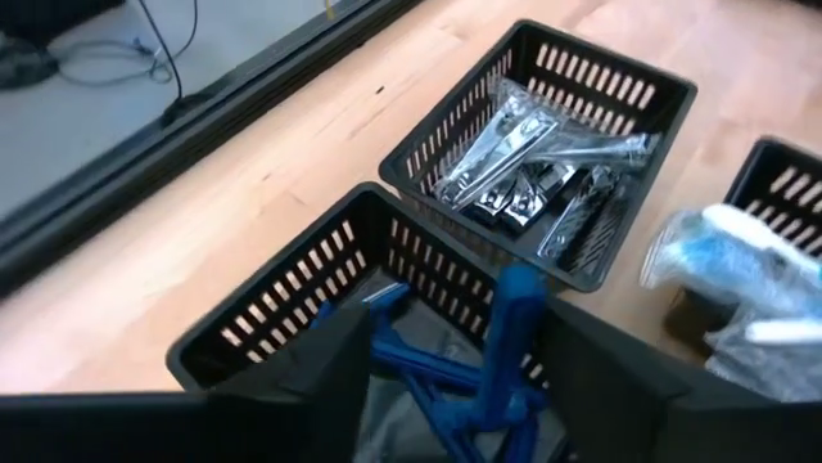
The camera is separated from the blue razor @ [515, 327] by 9.7 cm.
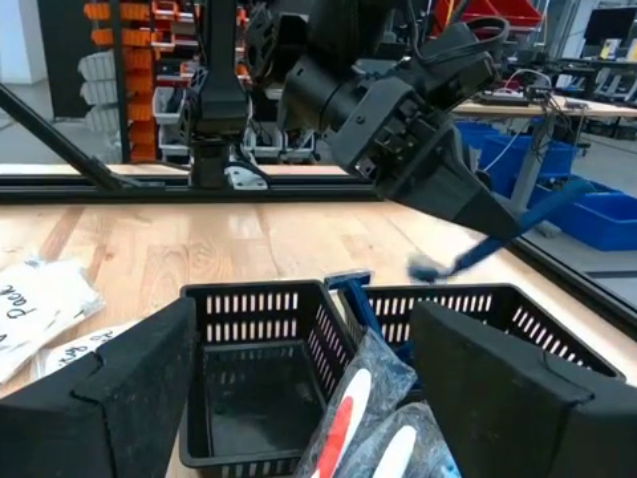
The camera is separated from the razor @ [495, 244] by 27.1 cm.
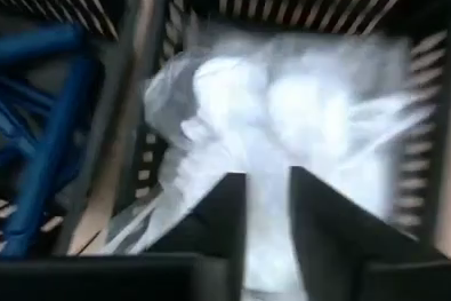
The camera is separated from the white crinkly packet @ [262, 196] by 11.1 cm.
